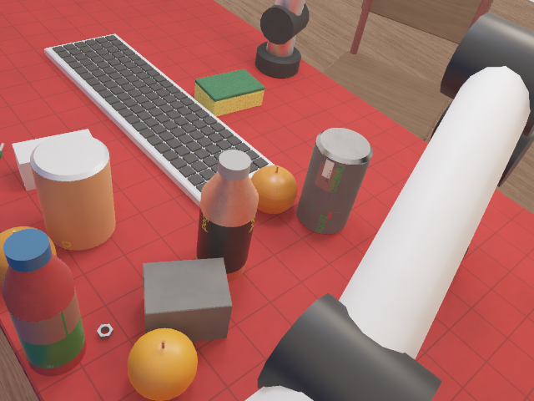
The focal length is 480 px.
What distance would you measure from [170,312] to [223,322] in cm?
5.6

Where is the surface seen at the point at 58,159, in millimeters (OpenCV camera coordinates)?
(-203, -40, 471)

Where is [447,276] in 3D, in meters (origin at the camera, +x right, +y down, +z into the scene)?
(0.115, 0.048, 0.306)

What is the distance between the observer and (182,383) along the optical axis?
40.5 centimetres

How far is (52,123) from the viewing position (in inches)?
26.87

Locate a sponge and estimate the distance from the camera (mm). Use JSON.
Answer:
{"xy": [229, 92], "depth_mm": 746}

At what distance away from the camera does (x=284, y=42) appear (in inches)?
32.30

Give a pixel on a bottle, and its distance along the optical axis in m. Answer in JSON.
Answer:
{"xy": [42, 304], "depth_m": 0.360}

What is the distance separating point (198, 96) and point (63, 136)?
0.303 metres

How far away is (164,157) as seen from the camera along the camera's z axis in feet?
2.113

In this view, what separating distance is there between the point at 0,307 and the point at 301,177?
1.305 feet

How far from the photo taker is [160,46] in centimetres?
88.8

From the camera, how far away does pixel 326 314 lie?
282mm

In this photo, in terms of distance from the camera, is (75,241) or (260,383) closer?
(260,383)

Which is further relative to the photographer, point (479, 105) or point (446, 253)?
point (479, 105)

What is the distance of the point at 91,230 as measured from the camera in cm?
51.3

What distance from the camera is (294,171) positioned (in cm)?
68.7

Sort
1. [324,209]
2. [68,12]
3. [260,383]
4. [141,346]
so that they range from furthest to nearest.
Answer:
[68,12] → [324,209] → [141,346] → [260,383]

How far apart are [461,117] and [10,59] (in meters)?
0.723
